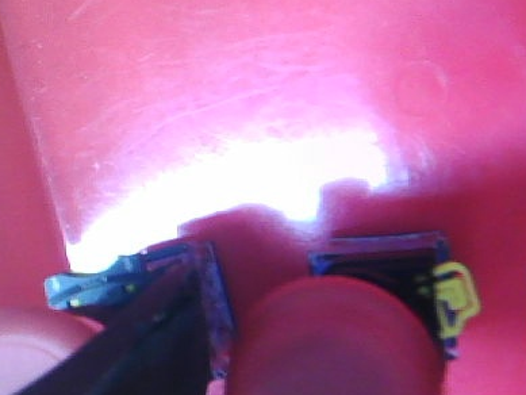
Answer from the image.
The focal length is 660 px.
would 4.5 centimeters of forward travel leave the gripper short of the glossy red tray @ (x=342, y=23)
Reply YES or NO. YES
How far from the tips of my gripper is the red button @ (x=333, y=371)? 0.013 meters
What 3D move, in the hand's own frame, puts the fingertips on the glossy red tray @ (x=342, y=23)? left 0.010 meters, up 0.032 meters, forward 0.089 meters
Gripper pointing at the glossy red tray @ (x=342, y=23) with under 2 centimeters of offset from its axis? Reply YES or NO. NO
